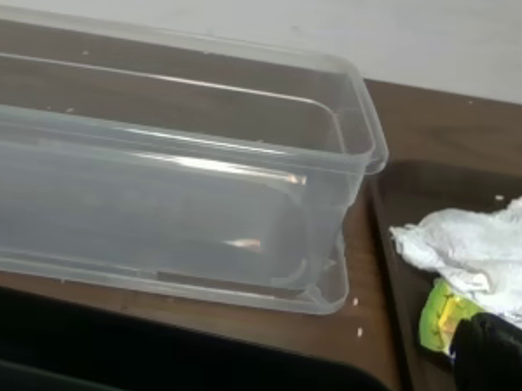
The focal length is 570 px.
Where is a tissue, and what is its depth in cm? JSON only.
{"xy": [519, 266], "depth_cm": 35.6}
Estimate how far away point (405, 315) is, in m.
0.320
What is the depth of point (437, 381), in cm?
29.1
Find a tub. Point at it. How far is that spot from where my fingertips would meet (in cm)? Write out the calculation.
Where the fingertips would meet: pixel (203, 347), depth ~ 9.5 cm
Tub: pixel (65, 145), depth ~ 28.5 cm
Ahead = object depth - fingertip depth = 28.5 - 9.5 = 19.0 cm
Right of the fingertips ~ -7.1 cm
Down from the fingertips ~ -3.4 cm
Total distance = sqrt(ahead**2 + right**2 + down**2) = sqrt(19.0**2 + (-7.1)**2 + (-3.4)**2) = 20.6 cm
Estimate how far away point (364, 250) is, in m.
0.375
